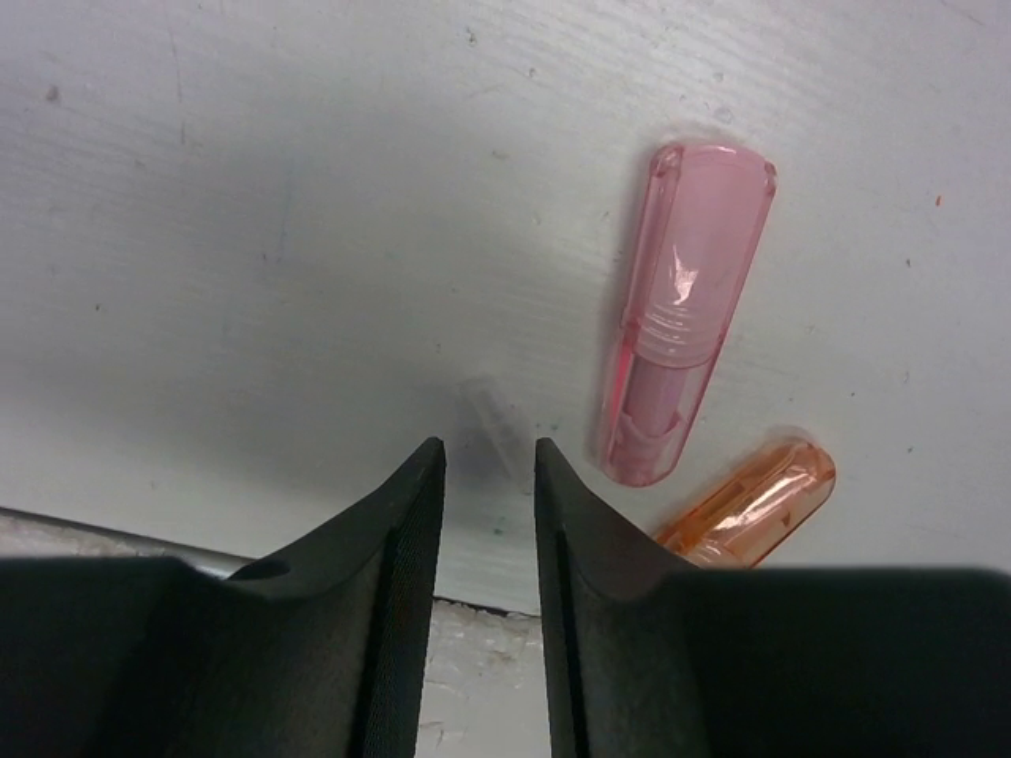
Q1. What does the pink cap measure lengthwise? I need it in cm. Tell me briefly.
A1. It measures roughly 8.4 cm.

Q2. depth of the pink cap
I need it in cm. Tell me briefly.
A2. The pink cap sits about 13.2 cm away.

